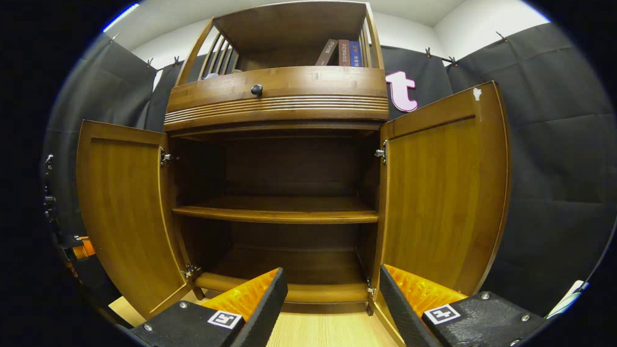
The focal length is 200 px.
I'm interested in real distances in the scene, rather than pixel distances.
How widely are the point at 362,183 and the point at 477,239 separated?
22.49 inches

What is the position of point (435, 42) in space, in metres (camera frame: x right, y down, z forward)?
(1.246, -1.570, 1.266)

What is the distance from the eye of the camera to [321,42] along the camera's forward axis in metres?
0.750

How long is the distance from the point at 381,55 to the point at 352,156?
492 millimetres

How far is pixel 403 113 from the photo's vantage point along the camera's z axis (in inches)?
37.87

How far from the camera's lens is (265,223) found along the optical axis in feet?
2.787

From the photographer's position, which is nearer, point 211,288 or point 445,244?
point 445,244

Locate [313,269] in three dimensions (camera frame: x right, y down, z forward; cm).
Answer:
(0.9, 41.3, 66.9)

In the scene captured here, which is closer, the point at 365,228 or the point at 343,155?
the point at 365,228

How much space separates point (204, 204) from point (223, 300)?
1.793 ft

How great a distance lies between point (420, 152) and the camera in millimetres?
271

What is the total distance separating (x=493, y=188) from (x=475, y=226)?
52 millimetres

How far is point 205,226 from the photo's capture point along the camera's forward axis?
0.644 metres

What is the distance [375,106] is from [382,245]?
364 millimetres

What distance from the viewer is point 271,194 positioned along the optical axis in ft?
2.645

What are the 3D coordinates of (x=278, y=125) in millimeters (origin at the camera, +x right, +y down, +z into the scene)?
(-69, -122, 429)

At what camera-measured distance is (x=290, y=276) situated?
610mm

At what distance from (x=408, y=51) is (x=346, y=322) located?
67.52 inches

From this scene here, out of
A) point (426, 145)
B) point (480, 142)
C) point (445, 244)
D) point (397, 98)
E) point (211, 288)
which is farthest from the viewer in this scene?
point (397, 98)

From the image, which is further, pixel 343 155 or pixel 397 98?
pixel 397 98

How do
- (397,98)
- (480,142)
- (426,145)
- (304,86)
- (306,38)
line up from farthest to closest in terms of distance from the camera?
1. (397,98)
2. (306,38)
3. (304,86)
4. (426,145)
5. (480,142)

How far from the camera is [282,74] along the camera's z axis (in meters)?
0.416

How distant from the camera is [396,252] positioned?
0.343m
